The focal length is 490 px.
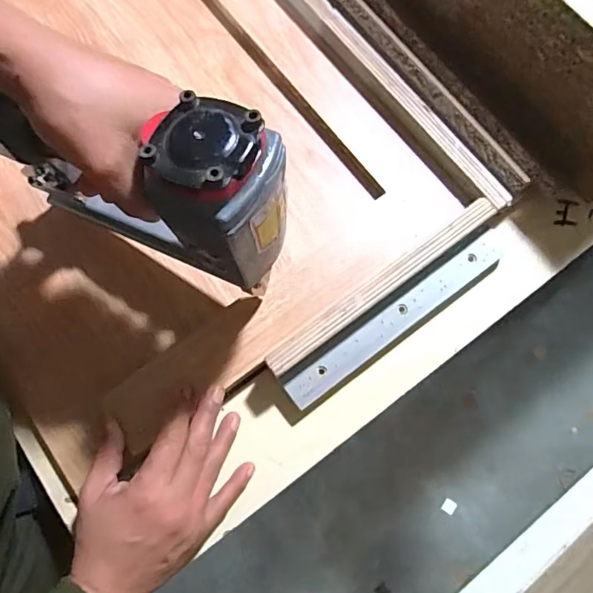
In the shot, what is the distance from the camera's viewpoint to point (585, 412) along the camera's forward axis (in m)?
1.105

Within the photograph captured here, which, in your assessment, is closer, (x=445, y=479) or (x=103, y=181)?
(x=103, y=181)

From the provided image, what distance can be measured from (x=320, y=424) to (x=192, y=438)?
10.5cm

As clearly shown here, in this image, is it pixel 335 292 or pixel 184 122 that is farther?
pixel 335 292

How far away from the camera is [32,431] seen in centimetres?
38.9

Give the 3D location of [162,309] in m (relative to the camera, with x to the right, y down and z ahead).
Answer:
(-0.111, 0.011, 0.403)

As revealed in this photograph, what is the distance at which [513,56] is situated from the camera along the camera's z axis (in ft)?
1.376

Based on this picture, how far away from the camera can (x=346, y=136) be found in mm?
436

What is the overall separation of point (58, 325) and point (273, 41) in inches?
12.60

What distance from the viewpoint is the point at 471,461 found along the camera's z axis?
113.4 cm

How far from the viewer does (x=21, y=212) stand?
0.427 m

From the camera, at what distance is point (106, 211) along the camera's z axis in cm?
37.2

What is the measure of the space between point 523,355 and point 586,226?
2.859ft

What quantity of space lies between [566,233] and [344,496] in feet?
2.995

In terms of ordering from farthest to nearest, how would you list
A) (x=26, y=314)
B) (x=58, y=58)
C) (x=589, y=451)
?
(x=589, y=451) > (x=26, y=314) > (x=58, y=58)

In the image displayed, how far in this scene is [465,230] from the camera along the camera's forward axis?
0.388 m

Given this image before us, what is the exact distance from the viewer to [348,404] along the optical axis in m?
0.397

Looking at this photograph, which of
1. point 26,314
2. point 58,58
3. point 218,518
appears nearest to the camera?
point 58,58

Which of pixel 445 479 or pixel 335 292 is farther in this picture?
pixel 445 479

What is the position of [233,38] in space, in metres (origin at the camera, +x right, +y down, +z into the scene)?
(-0.061, -0.250, 0.470)

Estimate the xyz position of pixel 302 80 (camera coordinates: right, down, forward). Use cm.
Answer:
(0.6, -19.8, 44.7)

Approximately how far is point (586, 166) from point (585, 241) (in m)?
0.067

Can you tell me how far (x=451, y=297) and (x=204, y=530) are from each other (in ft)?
0.864
